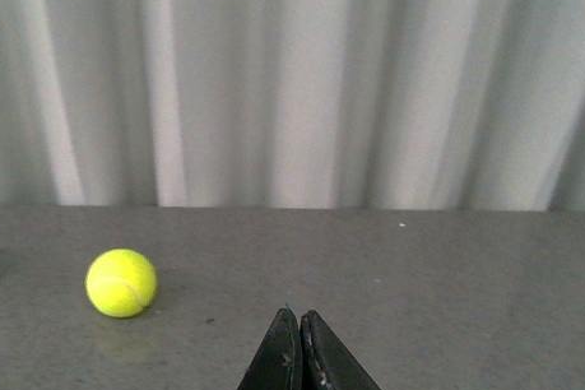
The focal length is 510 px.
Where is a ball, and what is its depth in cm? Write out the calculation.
Location: (121, 279)
Edge pixels: (86, 282), (156, 282)
Size in the image = 156 − 86 = 70 px
Physical size ≈ 6.7 cm
Distance = focal length × physical size ÷ size in the image = 510 × 6.7 ÷ 70 = 48.8 cm
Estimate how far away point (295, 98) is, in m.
0.638
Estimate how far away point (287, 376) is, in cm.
7.9
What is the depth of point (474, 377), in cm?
45.5
